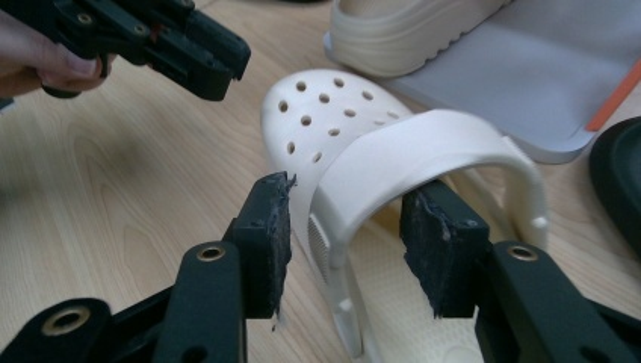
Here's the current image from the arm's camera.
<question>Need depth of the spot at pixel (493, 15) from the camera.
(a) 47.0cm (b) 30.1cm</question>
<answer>(b)</answer>
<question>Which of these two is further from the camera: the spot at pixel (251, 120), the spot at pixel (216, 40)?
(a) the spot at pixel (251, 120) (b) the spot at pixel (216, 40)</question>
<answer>(a)</answer>
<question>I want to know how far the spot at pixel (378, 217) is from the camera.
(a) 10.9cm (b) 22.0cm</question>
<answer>(b)</answer>
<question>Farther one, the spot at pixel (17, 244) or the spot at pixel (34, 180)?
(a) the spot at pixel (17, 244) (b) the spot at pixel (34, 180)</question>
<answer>(b)</answer>
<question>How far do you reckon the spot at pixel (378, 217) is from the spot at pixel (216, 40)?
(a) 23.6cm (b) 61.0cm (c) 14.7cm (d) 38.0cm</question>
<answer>(c)</answer>
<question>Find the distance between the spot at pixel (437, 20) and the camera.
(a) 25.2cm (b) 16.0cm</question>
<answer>(a)</answer>
